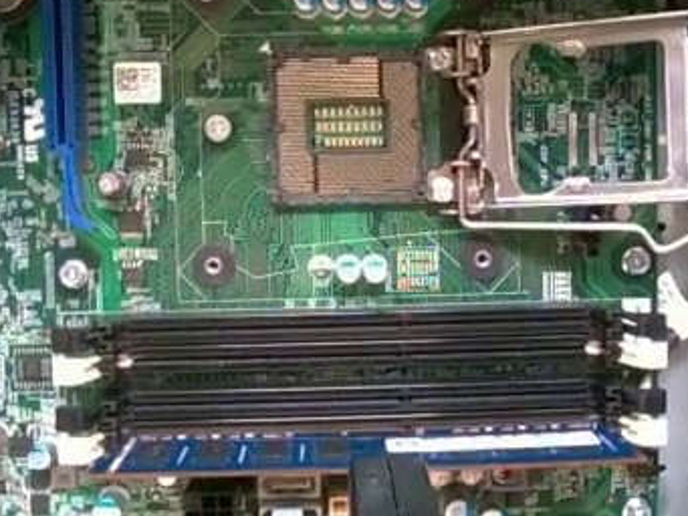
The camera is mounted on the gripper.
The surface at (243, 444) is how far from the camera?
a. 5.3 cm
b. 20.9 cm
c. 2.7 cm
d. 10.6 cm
b.
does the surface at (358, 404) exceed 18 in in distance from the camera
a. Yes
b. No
b.
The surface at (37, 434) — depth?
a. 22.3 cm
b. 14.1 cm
a.
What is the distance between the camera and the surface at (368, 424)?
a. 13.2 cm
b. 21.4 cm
b.
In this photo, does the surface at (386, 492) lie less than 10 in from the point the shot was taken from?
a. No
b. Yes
b.
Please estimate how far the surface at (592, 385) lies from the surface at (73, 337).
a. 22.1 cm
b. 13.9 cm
b.
